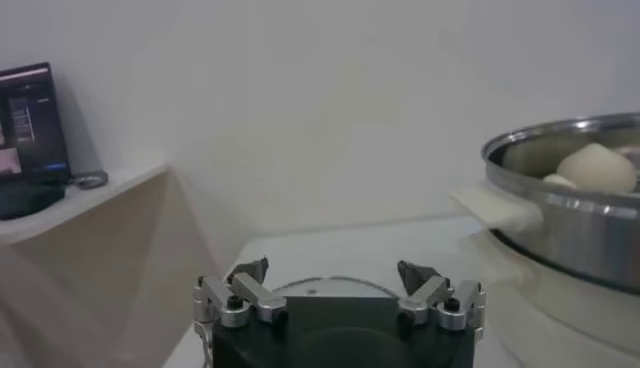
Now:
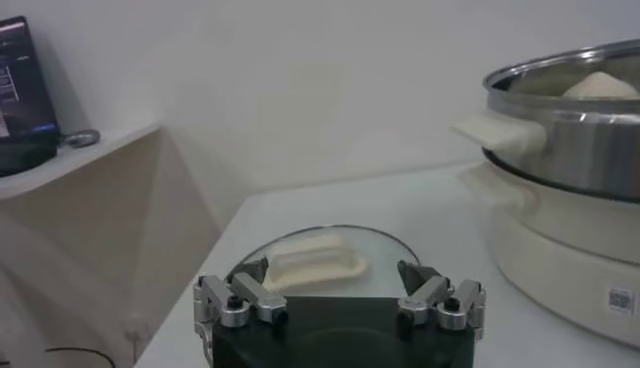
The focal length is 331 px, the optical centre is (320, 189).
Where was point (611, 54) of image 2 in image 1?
[606, 125]
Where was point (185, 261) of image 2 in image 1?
[183, 301]
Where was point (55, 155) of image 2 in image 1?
[63, 196]
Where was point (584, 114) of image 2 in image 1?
[578, 201]
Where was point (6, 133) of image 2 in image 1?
[18, 170]
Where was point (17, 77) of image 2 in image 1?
[35, 117]
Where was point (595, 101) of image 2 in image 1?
[588, 193]
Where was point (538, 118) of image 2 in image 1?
[534, 198]
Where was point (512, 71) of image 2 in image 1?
[509, 138]
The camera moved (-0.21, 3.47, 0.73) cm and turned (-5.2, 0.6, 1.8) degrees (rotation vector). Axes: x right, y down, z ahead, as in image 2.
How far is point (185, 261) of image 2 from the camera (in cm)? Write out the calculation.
In image 1: (183, 301)
Lens distortion: small
With the camera's turn undone = (183, 301) rotated by (5.2, -0.6, -1.8) degrees = (186, 273)
Disparity in y = 273 − 261 = 12 px
Pixels from centre = 273 − 189 = 84 px
Depth = (focal length × move down − pixels from centre × move ahead) ÷ disparity = (331 × 3.47 − 84 × 0.73) ÷ 12 = (1148.57 − 61.32) ÷ 12 = 1087.25 ÷ 12 = 90.6 cm
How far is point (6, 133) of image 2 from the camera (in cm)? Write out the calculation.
In image 1: (18, 170)
Lens distortion: small
With the camera's turn undone = (18, 170) rotated by (5.2, -0.6, -1.8) degrees = (8, 149)
Disparity in y = 149 − 133 = 16 px
Pixels from centre = 149 − 189 = -40 px
Depth = (focal length × move down − pixels from centre × move ahead) ÷ disparity = (331 × 3.47 − (-40) × 0.73) ÷ 16 = (1148.57 − (-29.2)) ÷ 16 = 1177.77 ÷ 16 = 73.6 cm
